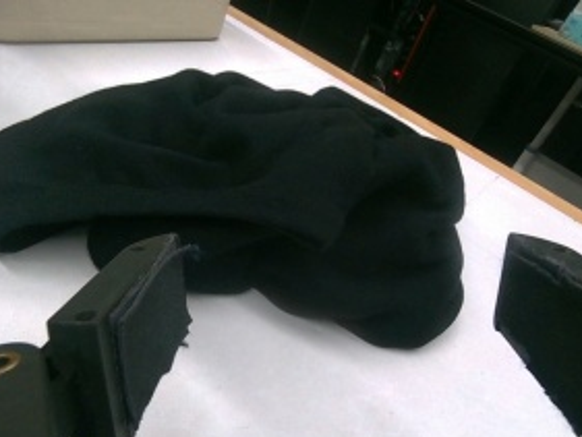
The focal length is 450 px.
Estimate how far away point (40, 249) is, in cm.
19.6
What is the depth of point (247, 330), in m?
0.198
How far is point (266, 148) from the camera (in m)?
0.199
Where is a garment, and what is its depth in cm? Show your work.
Position in the image: (230, 175)
Endpoints: (5, 130), (459, 242)
Size in the image = sqrt((459 - 5)^2 + (242 - 130)^2) = 468 px
Real size: about 22.1 cm
Depth = focal length * real size / size in the image = 450 * 22.1 / 468 = 21.2 cm
